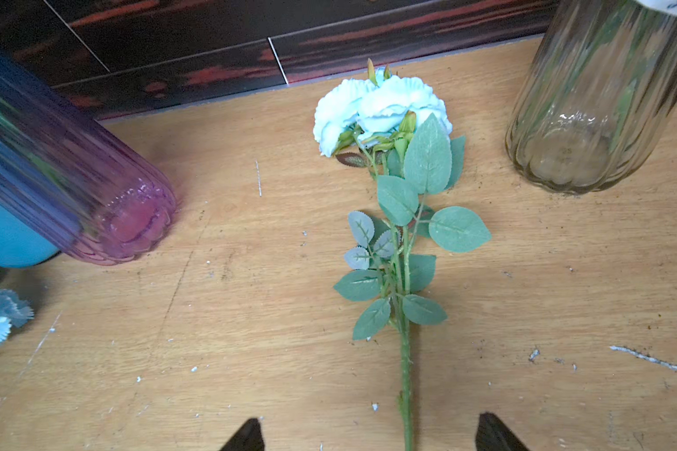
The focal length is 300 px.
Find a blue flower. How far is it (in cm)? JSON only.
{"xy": [382, 109], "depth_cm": 22.8}
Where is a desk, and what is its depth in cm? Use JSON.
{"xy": [576, 321], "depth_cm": 19.6}
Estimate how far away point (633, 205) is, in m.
0.226
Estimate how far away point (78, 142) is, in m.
0.233
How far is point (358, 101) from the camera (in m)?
0.256
